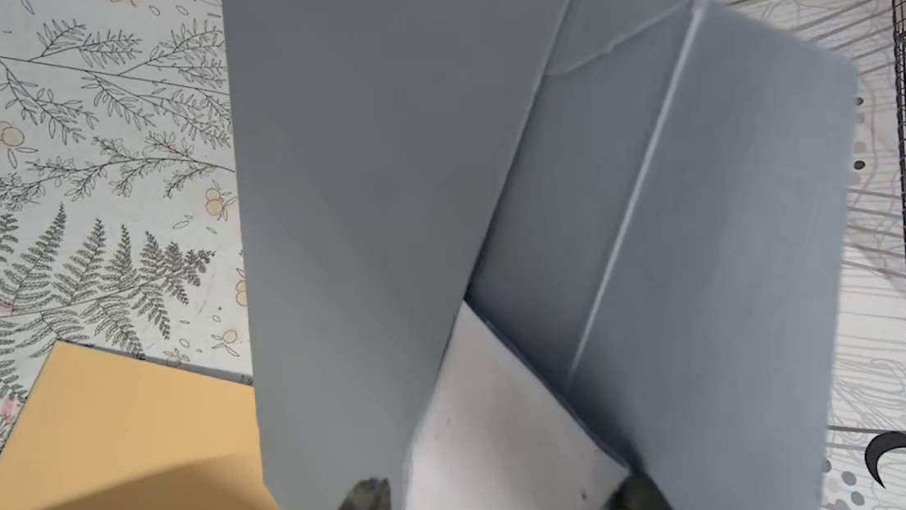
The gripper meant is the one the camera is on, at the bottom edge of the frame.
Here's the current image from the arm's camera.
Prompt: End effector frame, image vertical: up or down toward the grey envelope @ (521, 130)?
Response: up

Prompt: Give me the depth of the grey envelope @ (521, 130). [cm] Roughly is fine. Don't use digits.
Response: eight centimetres

